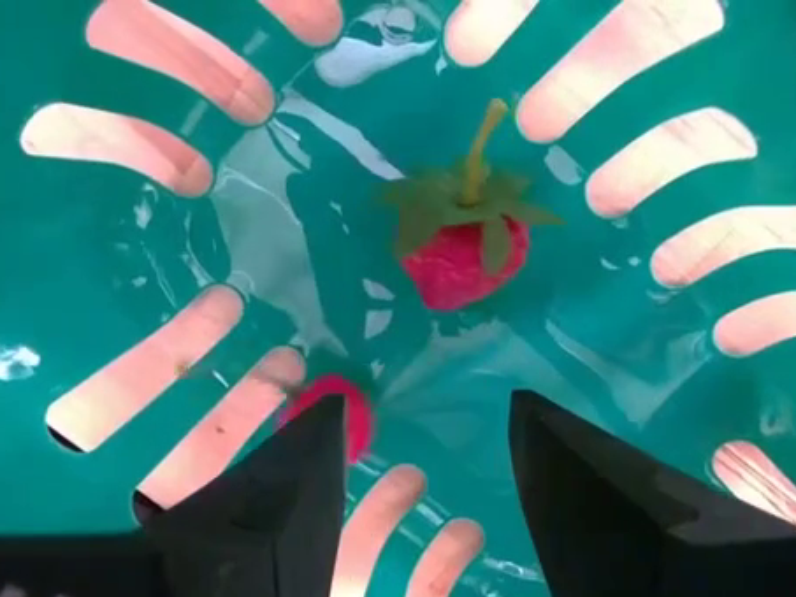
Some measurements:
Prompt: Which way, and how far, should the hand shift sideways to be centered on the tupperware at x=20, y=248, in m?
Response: 0.088 m to the left

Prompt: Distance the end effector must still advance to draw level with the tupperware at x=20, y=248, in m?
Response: about 0.023 m

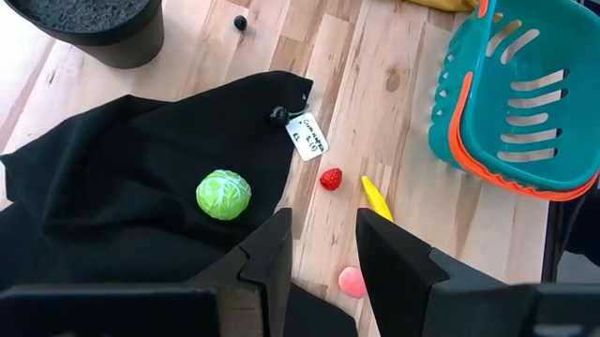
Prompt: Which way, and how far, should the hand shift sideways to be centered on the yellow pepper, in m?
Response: 0.073 m to the right

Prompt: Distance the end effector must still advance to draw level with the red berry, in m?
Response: about 0.219 m

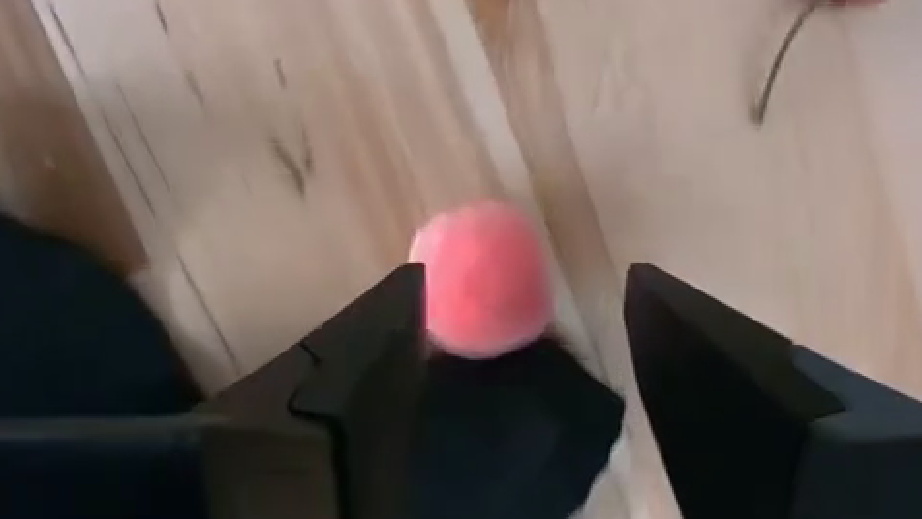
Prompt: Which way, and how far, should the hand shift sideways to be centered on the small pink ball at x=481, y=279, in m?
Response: 0.010 m to the left

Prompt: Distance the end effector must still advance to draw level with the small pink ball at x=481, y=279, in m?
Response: about 0.026 m

